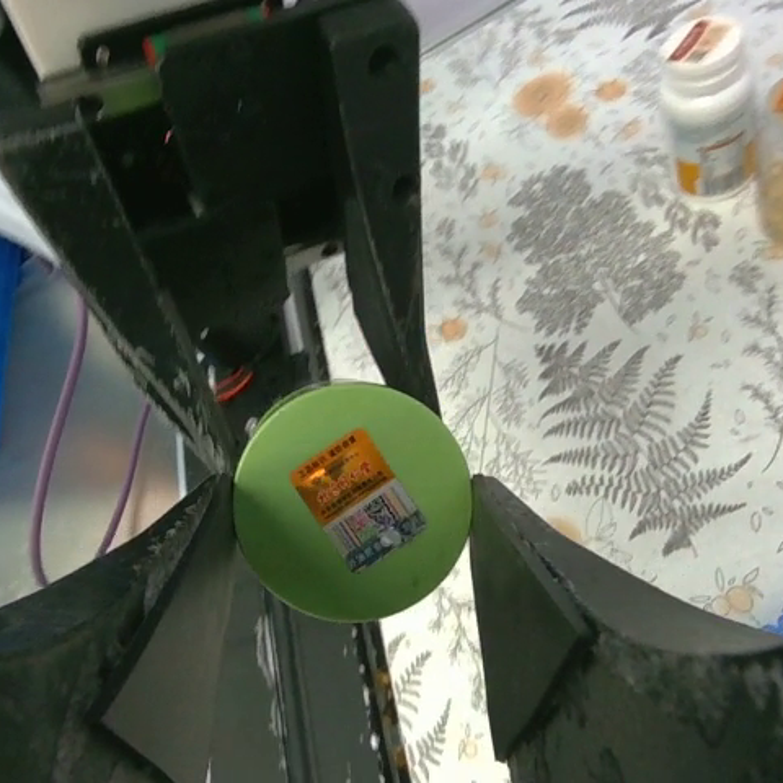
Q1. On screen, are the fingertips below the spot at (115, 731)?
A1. No.

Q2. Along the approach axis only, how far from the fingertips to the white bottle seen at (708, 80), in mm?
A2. About 290 millimeters.

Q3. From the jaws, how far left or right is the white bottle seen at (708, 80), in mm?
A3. Right by 189 millimeters.

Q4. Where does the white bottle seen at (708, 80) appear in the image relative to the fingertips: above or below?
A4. Above.

